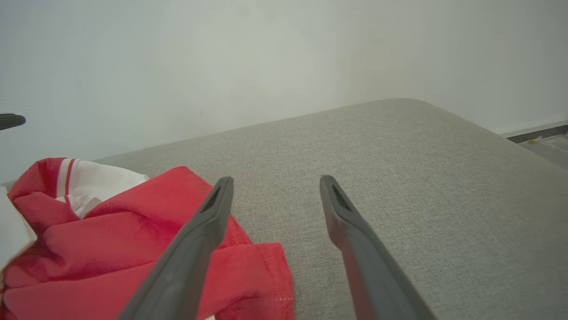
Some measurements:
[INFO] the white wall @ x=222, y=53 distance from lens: 51.5cm
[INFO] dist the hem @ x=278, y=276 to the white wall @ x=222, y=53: 53.7cm
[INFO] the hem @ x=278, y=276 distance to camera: 15.1cm
